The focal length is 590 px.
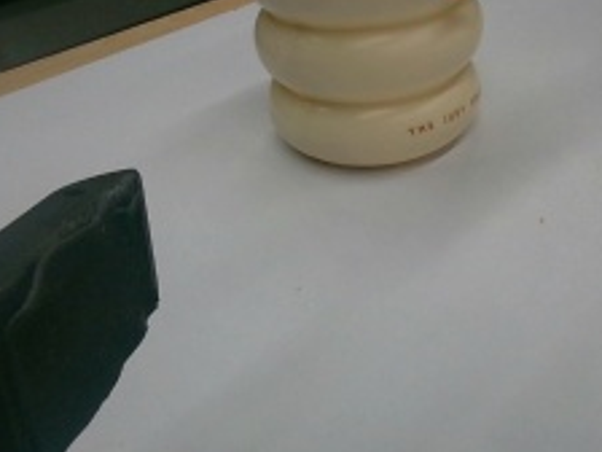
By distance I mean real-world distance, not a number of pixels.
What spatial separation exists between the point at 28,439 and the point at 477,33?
0.228m

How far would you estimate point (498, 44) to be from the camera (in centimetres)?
35.9

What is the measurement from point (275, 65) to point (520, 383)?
0.528 feet

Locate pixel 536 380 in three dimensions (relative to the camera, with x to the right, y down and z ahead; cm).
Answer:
(7.1, 4.7, 16.9)

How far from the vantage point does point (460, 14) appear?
0.231 metres

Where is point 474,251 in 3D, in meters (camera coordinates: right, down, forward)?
(0.066, 0.010, 0.217)

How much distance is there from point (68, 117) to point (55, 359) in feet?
1.026

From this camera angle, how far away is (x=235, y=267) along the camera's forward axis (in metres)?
0.231

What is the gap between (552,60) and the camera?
331mm

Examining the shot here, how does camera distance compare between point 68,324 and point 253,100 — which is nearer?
point 68,324

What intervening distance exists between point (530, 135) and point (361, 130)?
89 millimetres

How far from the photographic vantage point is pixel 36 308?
72 mm

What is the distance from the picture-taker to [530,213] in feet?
0.748

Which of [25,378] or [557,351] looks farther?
[557,351]

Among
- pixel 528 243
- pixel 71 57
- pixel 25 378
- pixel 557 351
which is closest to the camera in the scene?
pixel 25 378

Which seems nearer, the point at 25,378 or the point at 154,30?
the point at 25,378

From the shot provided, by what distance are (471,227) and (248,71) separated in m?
0.206

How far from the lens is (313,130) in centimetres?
25.9

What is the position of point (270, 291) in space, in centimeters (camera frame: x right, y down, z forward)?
(-1.0, 2.4, 21.7)

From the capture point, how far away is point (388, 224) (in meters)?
0.237

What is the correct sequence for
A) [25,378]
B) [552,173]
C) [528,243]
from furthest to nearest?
1. [552,173]
2. [528,243]
3. [25,378]

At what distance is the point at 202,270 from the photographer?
23.3 centimetres

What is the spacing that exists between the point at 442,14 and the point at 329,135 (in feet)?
0.225
